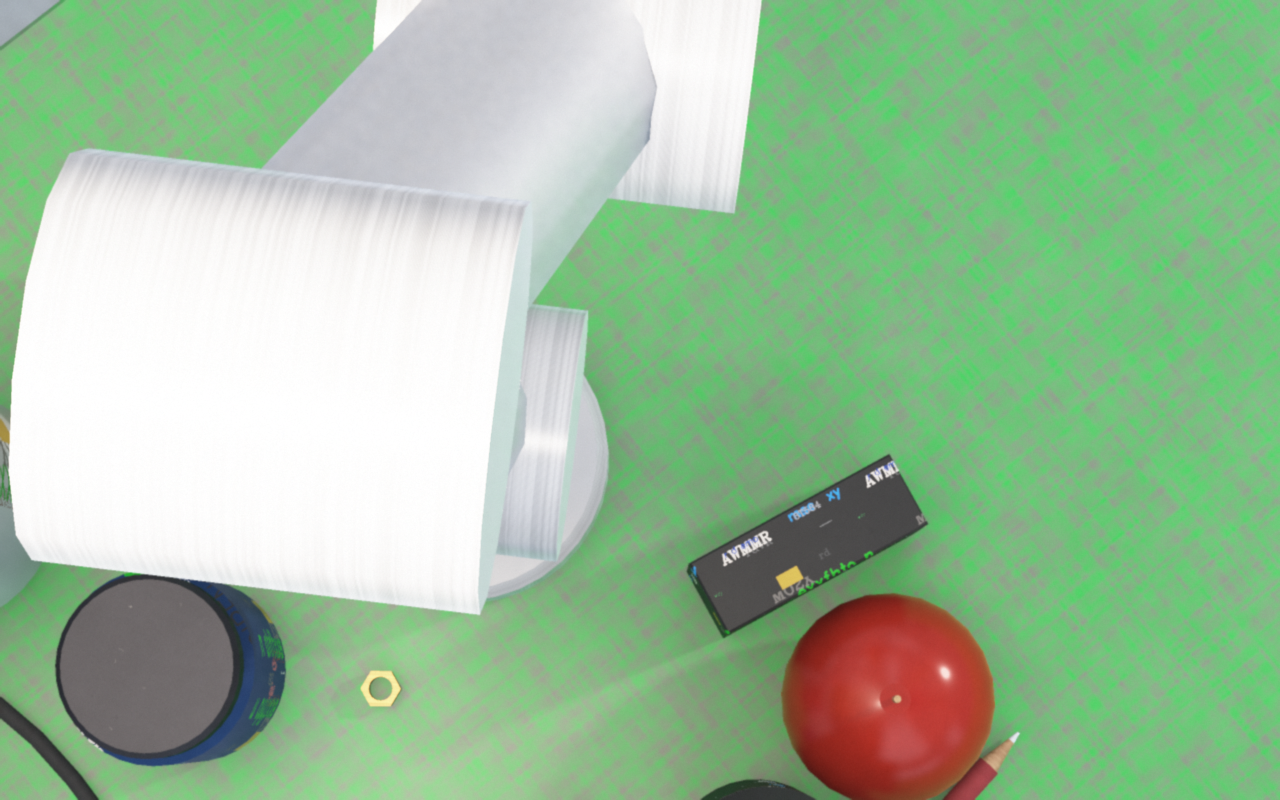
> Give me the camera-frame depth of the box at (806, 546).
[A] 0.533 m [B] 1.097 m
[B]
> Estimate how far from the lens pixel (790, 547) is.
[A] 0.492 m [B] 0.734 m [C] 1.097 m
[C]
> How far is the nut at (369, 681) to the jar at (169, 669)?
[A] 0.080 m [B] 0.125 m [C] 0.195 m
[B]
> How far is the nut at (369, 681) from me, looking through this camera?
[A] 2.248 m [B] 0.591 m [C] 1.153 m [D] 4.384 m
[C]
